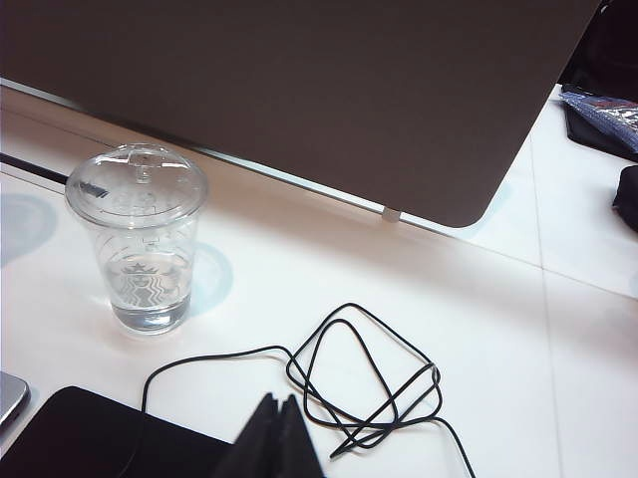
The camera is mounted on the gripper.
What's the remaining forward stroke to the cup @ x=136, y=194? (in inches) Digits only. 8.9
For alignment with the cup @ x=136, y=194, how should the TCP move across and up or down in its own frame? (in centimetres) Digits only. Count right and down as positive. [-13.0, 6.1]
